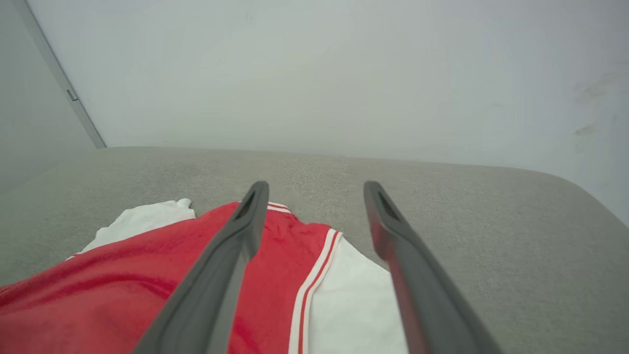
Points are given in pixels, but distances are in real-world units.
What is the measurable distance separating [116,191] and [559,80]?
34.05 inches

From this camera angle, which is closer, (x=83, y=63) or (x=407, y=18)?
(x=407, y=18)

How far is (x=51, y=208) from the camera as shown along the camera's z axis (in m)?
0.374

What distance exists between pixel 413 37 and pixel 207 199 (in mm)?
491

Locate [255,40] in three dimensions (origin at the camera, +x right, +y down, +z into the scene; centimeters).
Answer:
(-13.3, -30.5, 54.2)

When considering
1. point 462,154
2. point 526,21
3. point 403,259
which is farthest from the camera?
point 462,154

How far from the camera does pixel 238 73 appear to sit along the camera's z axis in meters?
0.593

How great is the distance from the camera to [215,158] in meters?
0.490

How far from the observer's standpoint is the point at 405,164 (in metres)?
0.443

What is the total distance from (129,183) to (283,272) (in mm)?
351

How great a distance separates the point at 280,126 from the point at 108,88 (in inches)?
21.83

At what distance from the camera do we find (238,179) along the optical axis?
1.350ft

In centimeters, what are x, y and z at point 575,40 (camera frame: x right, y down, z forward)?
(49.3, -25.3, 41.6)

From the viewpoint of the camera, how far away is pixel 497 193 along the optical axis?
0.357 meters

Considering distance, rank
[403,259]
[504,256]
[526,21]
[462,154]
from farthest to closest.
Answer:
[462,154]
[526,21]
[504,256]
[403,259]

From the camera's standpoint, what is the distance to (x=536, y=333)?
197 millimetres

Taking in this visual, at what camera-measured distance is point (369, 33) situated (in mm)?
487

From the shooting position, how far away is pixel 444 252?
0.267 m

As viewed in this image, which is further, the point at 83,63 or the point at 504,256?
the point at 83,63

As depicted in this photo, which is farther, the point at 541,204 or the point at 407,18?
the point at 407,18

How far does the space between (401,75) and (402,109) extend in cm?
7.6

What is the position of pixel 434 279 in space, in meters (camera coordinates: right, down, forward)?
(0.033, 0.029, 0.065)

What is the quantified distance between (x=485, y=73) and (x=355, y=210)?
1.380ft
